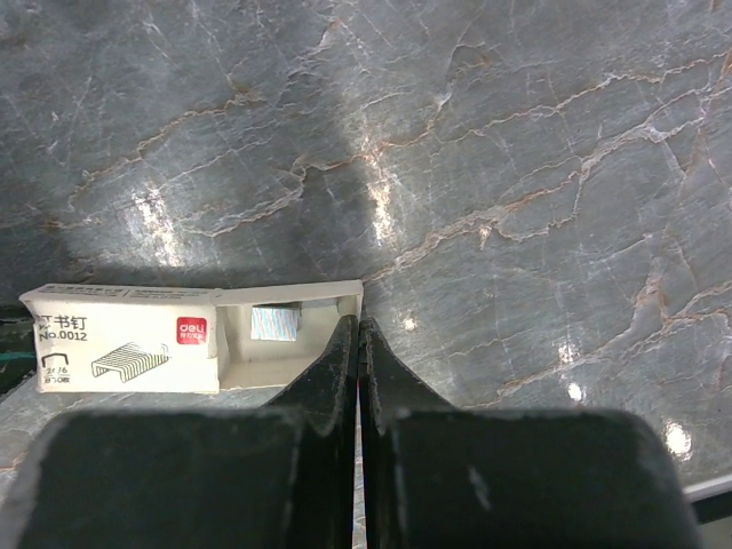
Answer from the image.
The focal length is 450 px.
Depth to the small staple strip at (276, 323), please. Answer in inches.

The small staple strip at (276, 323) sits about 5.8 in away.

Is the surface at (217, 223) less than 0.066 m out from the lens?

Nope

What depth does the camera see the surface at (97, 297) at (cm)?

12.9 cm from the camera.

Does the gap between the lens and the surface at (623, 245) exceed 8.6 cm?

Yep

